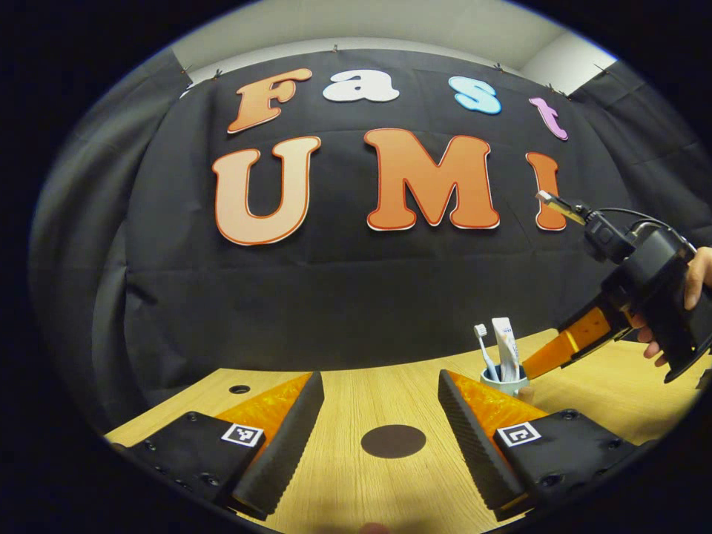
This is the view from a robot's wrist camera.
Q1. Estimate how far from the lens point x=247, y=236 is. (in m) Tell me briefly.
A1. About 0.571 m.

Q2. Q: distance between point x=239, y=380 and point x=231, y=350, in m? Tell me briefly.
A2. Around 0.112 m.

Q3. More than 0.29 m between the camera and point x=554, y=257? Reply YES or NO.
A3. YES

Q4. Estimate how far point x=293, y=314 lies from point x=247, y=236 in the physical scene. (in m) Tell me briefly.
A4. 0.262 m or so.

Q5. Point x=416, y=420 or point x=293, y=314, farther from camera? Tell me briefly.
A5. I'd go with point x=293, y=314.

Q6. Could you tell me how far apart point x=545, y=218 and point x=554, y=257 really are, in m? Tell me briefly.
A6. Around 0.162 m, point to point.

